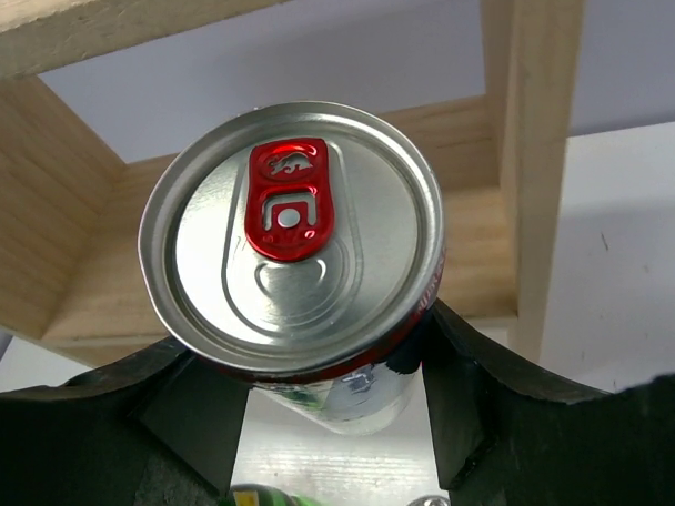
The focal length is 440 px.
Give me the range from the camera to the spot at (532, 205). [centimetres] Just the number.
17.0
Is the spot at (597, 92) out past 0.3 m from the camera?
Yes
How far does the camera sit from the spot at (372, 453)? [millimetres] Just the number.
434
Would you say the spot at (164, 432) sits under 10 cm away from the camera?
Yes
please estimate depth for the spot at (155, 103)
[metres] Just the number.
0.590
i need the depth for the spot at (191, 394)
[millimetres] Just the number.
89
